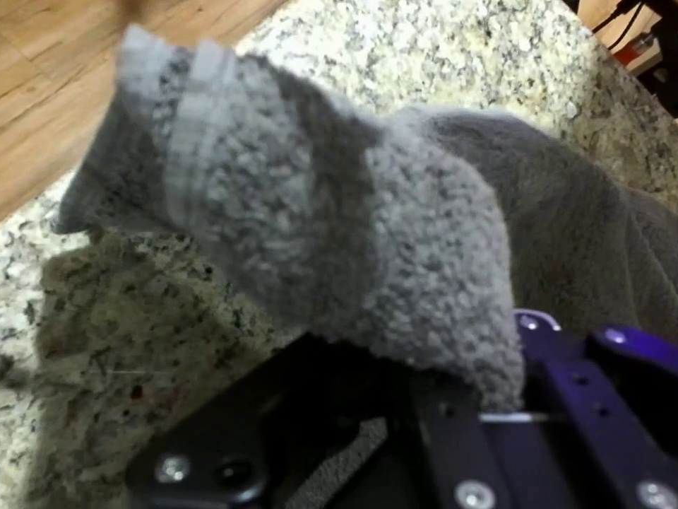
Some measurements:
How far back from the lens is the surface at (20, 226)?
around 22.1 cm

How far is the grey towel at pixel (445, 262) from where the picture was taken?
around 10.0 cm

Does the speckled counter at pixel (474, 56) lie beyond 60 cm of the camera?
no

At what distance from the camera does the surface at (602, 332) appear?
around 12.4 cm

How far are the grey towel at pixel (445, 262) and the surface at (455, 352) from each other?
around 1.7 cm

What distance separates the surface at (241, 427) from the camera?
around 9.2 cm

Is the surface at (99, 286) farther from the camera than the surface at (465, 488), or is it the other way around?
the surface at (99, 286)

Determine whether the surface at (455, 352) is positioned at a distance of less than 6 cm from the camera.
no

